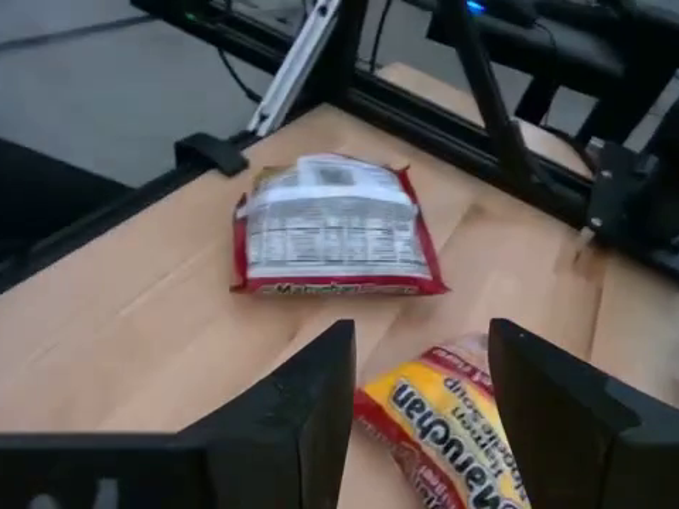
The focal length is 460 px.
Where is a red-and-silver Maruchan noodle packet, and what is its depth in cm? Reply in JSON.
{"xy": [333, 238], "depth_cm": 30.0}
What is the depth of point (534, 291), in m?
0.378
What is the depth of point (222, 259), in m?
0.319
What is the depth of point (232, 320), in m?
0.287
